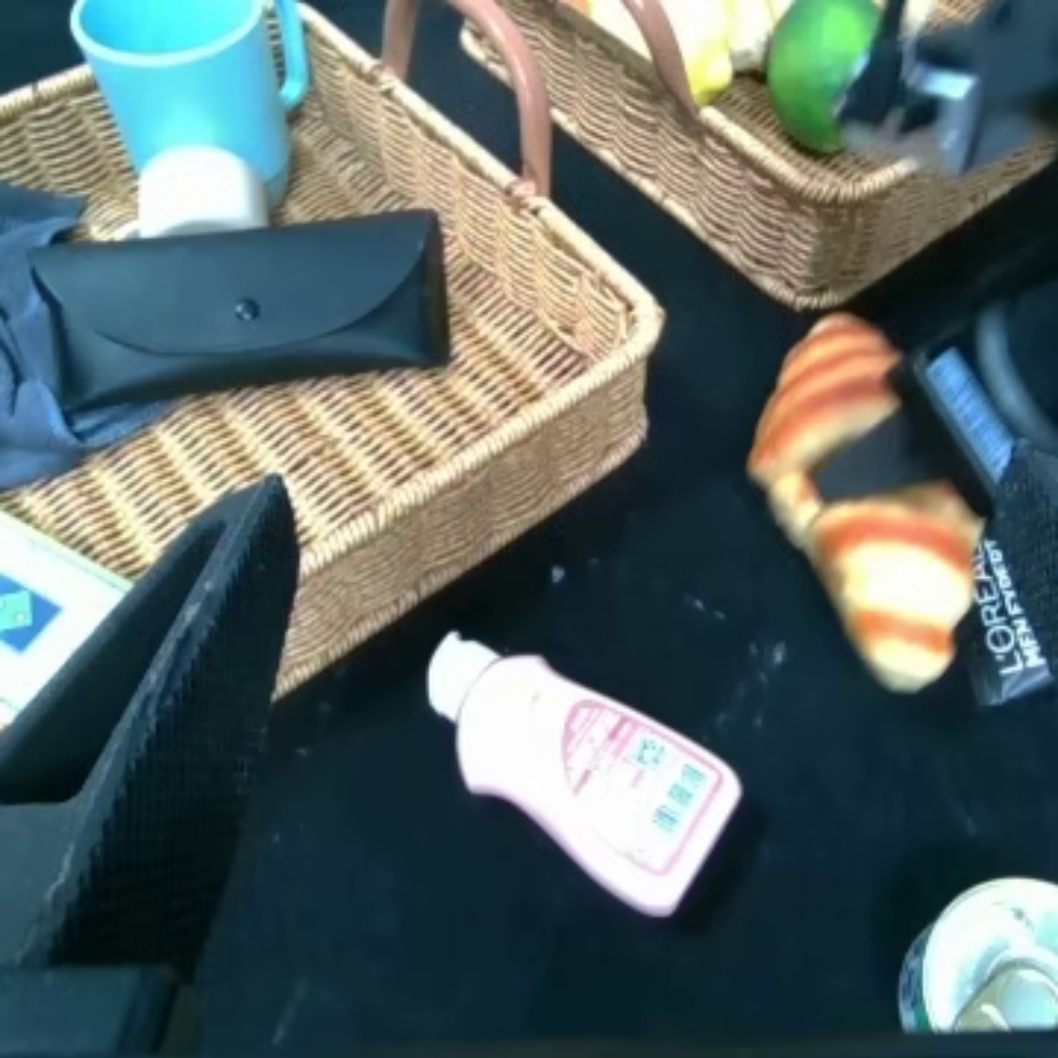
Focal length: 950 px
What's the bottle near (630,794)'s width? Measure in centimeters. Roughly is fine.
4cm wide.
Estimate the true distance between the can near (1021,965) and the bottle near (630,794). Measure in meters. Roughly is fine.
Straight line: 0.12m.
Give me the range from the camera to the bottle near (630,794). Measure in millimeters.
301mm.
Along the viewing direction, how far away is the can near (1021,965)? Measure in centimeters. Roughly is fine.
27cm.
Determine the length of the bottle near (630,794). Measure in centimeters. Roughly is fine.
around 11cm
